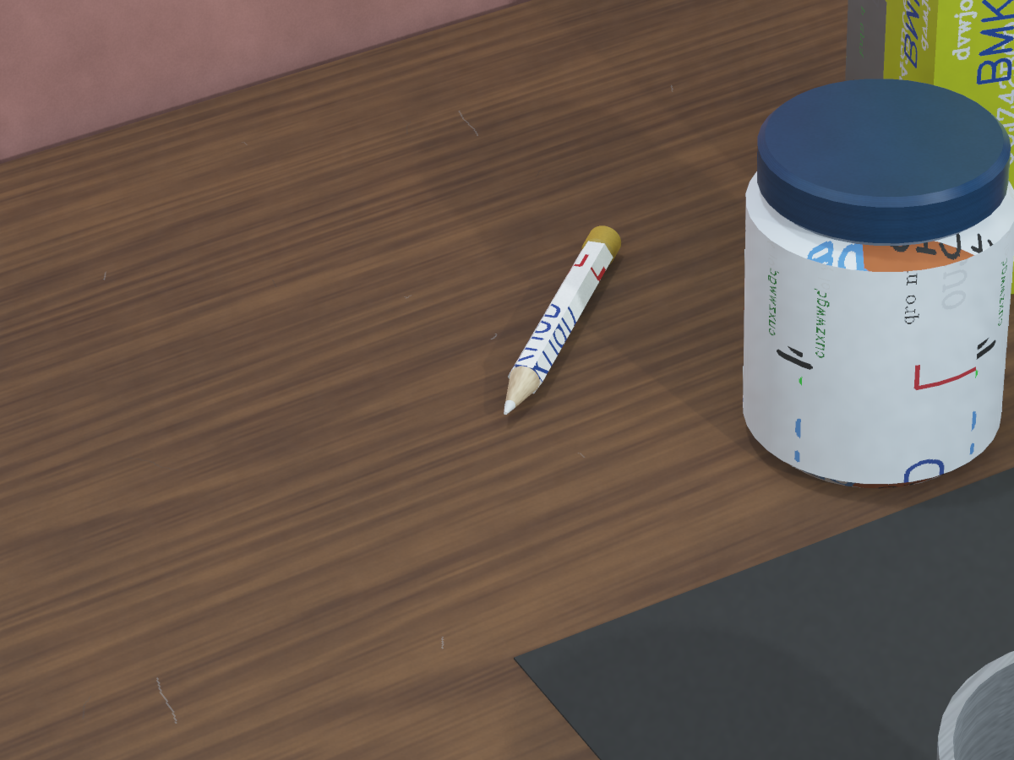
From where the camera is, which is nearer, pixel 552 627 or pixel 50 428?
pixel 552 627

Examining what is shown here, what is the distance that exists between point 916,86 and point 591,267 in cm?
13.3

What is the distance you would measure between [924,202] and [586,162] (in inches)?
8.87

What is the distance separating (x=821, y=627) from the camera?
2.420 ft

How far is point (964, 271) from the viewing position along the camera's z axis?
745mm

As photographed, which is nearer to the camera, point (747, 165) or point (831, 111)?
point (831, 111)

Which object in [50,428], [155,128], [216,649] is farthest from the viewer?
[155,128]

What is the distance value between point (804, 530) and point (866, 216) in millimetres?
93

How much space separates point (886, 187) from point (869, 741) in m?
0.145

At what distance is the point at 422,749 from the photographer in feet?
2.315

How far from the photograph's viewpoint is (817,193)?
0.738m

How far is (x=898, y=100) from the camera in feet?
2.538

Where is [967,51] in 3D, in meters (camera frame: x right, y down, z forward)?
(0.132, -0.094, 0.812)

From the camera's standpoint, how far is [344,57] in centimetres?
102.2

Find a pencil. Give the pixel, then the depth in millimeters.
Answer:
(562, 315), 847 millimeters

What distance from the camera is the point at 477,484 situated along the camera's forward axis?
0.796m

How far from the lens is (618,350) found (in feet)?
2.784

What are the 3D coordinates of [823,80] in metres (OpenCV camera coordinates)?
(0.110, -0.104, 0.981)
